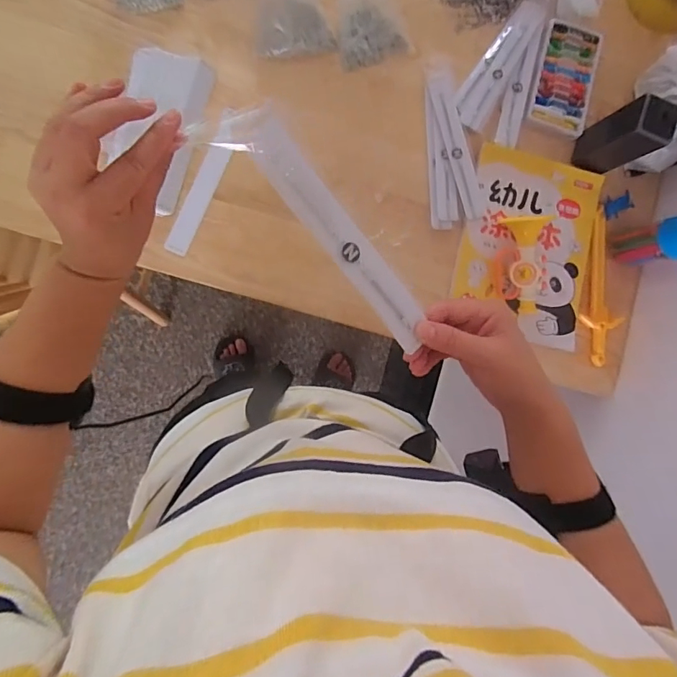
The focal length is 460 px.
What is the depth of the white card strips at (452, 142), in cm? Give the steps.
Edge pixels: (434, 67), (473, 220)
Real size ≈ 22.1 cm
Apparent size = √((473 - 434)² + (220 - 67)²) = 158 px
Distance from the camera = focal length × real size / apparent size = 460 × 22.1 / 158 = 64.3 cm
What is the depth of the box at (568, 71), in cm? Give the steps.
Edge pixels: (582, 27), (554, 131)
Real size ≈ 15.6 cm
Apparent size = √((582 - 554)² + (131 - 27)²) = 108 px
Distance from the camera = focal length × real size / apparent size = 460 × 15.6 / 108 = 66.4 cm
